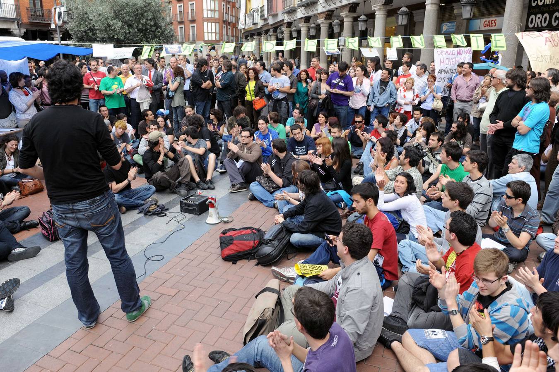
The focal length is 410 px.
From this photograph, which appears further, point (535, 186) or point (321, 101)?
point (321, 101)

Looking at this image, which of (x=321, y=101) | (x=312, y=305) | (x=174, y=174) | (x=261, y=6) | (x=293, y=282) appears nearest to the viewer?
(x=312, y=305)

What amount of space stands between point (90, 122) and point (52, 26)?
3947 centimetres

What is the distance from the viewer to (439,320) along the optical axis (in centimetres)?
369

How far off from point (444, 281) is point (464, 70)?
7.33m

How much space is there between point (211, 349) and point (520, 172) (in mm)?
4896

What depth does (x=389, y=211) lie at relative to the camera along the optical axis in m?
5.59

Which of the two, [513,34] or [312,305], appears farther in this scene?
[513,34]

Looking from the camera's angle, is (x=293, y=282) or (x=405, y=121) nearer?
(x=293, y=282)

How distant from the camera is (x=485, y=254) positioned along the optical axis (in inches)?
123

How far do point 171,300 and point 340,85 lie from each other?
715cm

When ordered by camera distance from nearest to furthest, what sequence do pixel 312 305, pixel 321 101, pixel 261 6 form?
1. pixel 312 305
2. pixel 321 101
3. pixel 261 6

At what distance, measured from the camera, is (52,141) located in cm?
347

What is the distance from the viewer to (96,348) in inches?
153

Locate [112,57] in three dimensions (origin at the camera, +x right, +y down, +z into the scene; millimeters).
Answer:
(-6495, -5011, 16078)

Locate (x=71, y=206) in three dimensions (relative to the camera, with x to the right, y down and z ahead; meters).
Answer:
(-1.83, 0.18, 3.63)

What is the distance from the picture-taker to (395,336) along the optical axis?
3.79 m

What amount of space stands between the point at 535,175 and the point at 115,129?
8373 millimetres

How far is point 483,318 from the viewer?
9.66 ft

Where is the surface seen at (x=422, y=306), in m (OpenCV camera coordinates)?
(1.42, 1.19, 4.09)

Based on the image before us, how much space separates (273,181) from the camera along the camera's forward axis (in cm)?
761

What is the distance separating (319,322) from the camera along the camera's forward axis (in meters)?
2.63

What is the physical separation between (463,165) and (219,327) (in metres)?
4.04
